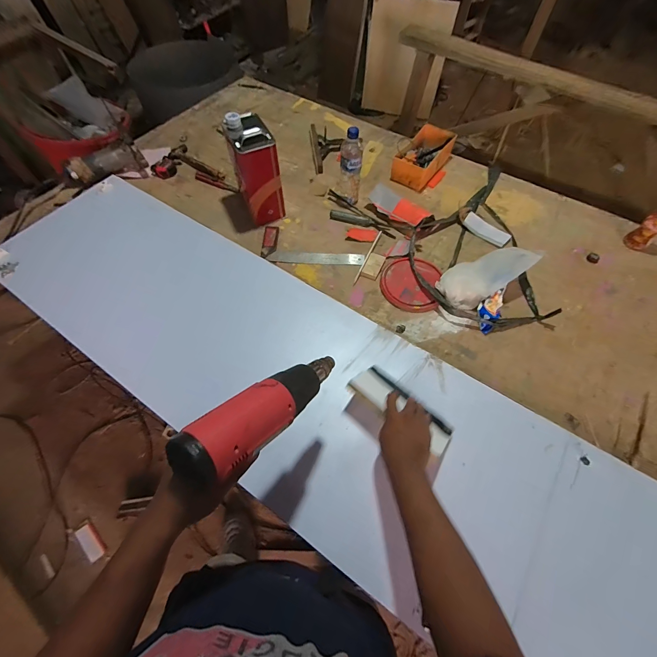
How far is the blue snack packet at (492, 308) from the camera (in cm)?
82.3
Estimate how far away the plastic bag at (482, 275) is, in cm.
84.5
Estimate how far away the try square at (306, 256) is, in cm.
97.7
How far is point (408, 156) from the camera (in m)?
1.07
